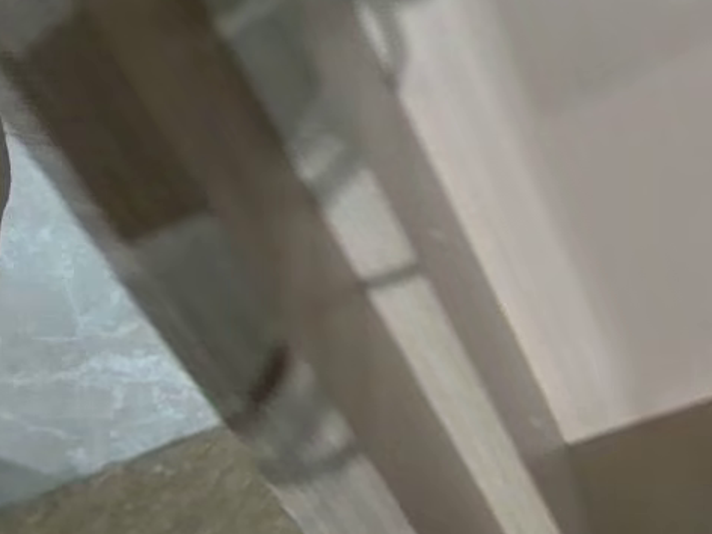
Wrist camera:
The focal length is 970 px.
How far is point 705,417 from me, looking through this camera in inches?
19.1 inches.

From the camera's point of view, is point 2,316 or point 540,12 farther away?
Point 2,316.

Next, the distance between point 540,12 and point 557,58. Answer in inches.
0.8 inches.

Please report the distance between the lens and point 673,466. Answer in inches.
18.6 inches.

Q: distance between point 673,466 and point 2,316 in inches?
20.9 inches.

